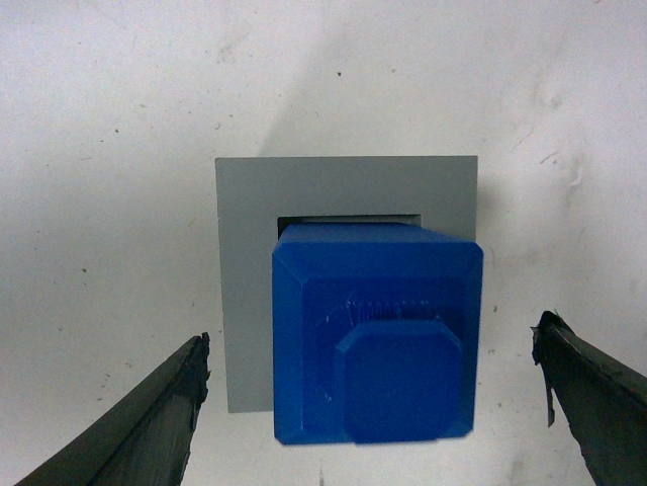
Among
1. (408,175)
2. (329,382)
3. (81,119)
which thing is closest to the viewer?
(329,382)

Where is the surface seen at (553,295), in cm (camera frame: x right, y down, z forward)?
(13.0, 2.7, 22.7)

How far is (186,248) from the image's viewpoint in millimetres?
205

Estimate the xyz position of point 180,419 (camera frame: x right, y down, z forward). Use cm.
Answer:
(-3.1, 3.7, 8.6)

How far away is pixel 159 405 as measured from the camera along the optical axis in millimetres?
76

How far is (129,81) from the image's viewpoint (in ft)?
0.636

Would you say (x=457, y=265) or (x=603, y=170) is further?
(x=603, y=170)

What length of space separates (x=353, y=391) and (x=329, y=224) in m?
0.072

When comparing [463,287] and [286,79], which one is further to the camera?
[286,79]

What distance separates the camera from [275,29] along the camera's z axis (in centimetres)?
19.6

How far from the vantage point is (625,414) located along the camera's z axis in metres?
0.074

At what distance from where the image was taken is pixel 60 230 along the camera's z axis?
0.200 meters

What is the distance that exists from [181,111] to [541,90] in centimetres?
18.5

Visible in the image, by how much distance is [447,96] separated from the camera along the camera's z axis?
8.10 inches

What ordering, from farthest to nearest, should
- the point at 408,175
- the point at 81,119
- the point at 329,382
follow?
the point at 81,119 → the point at 408,175 → the point at 329,382

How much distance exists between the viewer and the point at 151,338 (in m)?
0.209

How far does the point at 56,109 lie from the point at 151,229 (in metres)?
0.072

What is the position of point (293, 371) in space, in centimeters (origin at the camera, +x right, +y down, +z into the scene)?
(-0.6, 2.5, 8.1)

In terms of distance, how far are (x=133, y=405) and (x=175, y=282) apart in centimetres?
13.9

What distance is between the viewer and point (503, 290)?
224mm

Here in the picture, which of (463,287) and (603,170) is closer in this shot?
(463,287)

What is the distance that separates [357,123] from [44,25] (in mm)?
155

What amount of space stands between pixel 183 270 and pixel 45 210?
7.3 centimetres
